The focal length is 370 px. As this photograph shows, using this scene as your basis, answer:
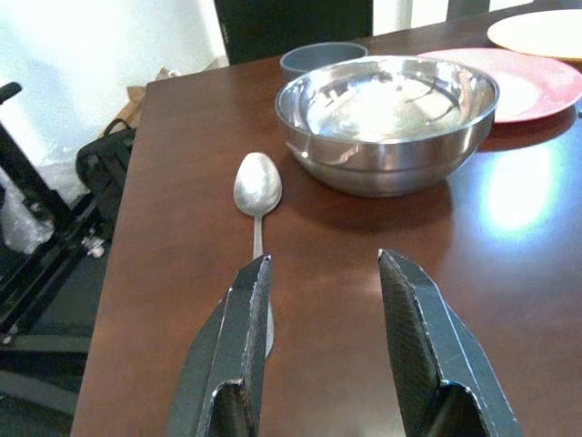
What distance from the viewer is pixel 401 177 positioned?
24.5cm

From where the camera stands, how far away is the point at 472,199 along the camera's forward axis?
26.9 cm

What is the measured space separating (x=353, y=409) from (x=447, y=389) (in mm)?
125

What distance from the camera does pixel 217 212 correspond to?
297 mm

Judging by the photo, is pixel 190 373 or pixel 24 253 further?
pixel 24 253

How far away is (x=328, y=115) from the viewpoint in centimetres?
32.3

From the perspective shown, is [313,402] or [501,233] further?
[501,233]

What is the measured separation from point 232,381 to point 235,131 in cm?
36.8

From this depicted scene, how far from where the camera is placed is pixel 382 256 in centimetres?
10.3

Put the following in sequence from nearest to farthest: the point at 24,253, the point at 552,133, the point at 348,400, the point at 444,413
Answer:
1. the point at 444,413
2. the point at 348,400
3. the point at 552,133
4. the point at 24,253

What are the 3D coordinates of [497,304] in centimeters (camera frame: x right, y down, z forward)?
(11.5, 4.9, 20.4)

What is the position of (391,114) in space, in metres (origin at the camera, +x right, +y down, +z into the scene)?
(0.086, -0.089, 0.317)

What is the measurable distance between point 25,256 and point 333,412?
1168 mm

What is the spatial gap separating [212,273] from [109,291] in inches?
2.81

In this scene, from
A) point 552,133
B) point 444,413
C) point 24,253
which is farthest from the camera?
point 24,253

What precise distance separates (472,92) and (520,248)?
12.6 centimetres

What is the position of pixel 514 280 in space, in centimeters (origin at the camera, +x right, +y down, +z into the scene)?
(13.1, 3.7, 21.5)

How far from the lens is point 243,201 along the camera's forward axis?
283 millimetres

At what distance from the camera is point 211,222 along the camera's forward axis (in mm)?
288

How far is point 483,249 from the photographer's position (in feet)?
0.77

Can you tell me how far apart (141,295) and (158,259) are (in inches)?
1.23

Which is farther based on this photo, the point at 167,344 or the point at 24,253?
the point at 24,253

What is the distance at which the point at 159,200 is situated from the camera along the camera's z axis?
322 millimetres
